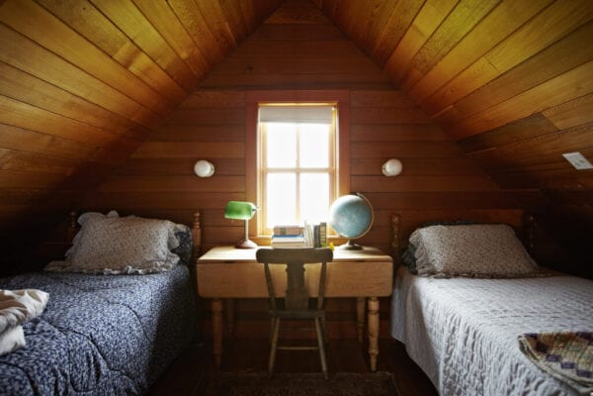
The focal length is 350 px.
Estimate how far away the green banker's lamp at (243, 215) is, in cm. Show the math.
Edges: (240, 200), (240, 248)
Actual size ≈ 32.5 cm
Size in the image = 248 - 200 = 48 px
Depth = focal length · actual size / size in the image = 350 · 32.5 / 48 = 237.0 cm
